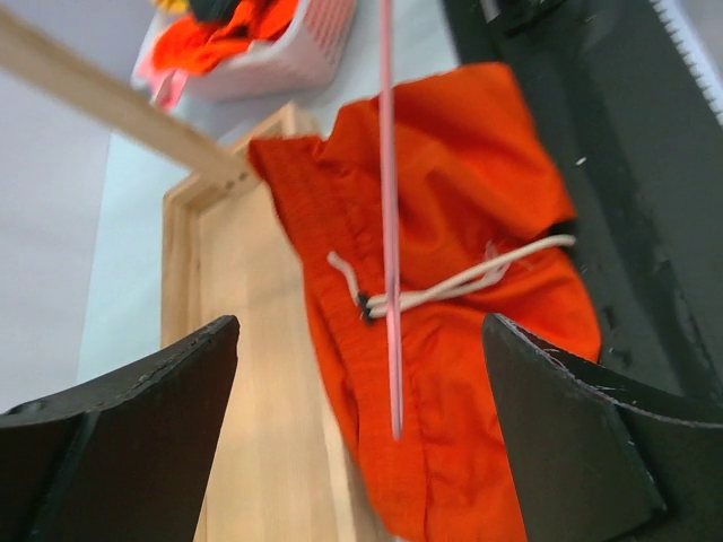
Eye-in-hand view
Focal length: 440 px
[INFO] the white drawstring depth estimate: 307 mm
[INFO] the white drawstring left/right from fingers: 91 mm to the right
